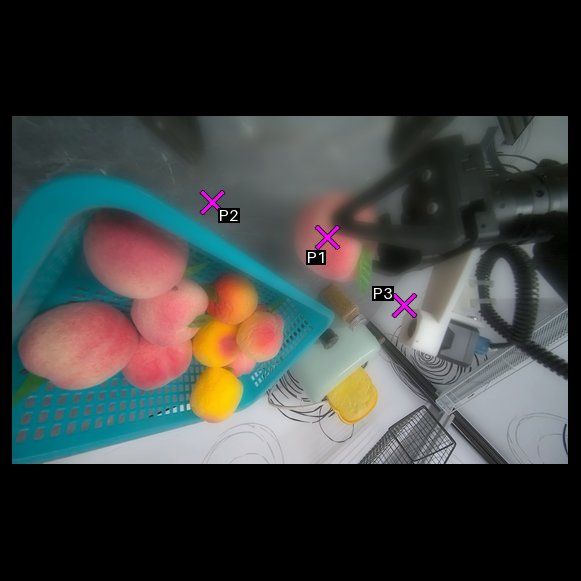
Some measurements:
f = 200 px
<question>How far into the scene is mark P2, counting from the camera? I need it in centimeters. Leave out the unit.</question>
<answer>22.7</answer>
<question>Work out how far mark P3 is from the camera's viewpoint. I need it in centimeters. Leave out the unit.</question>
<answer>81.5</answer>
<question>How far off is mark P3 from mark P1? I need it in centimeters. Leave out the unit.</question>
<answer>81.6</answer>
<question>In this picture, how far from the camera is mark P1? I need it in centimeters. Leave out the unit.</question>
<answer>14.9</answer>
